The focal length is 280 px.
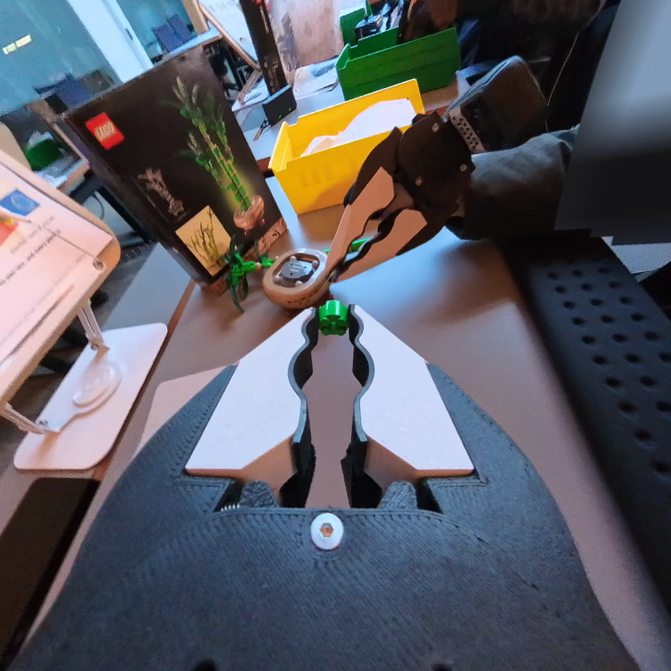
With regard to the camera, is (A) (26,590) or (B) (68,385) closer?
(A) (26,590)

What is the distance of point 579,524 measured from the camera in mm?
205

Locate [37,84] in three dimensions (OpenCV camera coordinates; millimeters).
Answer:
(-3770, -3177, 3567)

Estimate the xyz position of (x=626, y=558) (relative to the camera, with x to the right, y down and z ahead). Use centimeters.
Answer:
(19.5, 15.0, 18.9)

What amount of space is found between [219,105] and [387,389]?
0.48 m

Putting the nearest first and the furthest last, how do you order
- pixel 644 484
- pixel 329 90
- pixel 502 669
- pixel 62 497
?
pixel 502 669 < pixel 644 484 < pixel 62 497 < pixel 329 90

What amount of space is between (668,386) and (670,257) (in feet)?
0.71

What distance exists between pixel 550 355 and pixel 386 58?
78.0cm

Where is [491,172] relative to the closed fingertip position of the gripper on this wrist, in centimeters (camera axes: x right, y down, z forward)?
(17.7, -17.0, 16.6)

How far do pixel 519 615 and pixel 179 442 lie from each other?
0.240 feet

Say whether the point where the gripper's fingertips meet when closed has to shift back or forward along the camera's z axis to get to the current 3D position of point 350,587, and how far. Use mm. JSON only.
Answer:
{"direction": "back", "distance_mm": 109}

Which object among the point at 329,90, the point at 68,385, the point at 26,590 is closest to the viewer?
the point at 26,590

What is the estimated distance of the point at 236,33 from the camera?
983 millimetres

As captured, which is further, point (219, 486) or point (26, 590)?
point (26, 590)

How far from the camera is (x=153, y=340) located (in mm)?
453

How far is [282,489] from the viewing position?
0.27 m

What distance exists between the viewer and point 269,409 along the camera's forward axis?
0.08m

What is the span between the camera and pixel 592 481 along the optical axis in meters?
0.22

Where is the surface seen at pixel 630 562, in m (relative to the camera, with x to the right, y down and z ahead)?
(0.196, 0.151, 0.188)

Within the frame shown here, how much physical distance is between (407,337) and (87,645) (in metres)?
0.32

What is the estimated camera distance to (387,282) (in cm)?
39.7

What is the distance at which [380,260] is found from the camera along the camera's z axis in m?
0.26

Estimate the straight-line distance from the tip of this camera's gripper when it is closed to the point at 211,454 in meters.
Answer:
0.10

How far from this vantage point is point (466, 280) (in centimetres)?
36.2

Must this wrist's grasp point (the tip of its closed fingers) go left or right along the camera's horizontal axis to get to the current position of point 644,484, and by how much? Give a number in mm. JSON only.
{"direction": "right", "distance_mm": 212}

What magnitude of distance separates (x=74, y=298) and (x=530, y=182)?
1.722 feet

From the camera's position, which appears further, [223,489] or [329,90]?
[329,90]
